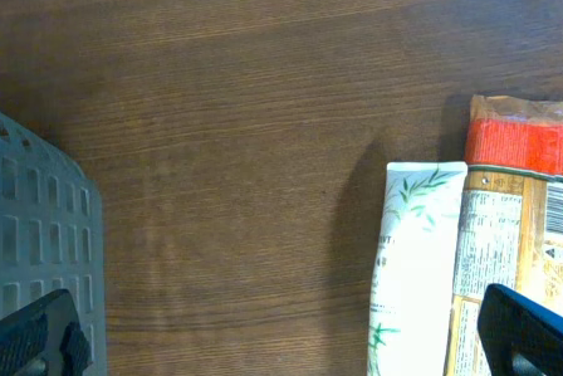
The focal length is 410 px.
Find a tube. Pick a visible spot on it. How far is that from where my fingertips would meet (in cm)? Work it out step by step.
Where the fingertips would meet: pixel (277, 310), depth ≈ 9.5 cm
Tube: pixel (412, 276), depth ≈ 29.6 cm
Ahead = object depth - fingertip depth = 29.6 - 9.5 = 20.1 cm
Right of the fingertips ≈ 9.6 cm
Down from the fingertips ≈ 4.6 cm
Straight-line distance = sqrt(ahead^2 + right^2 + down^2) = sqrt(20.1^2 + 9.6^2 + 4.6^2) = 22.7 cm
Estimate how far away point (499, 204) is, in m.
0.305
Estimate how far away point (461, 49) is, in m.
0.374
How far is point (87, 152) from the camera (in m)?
0.394
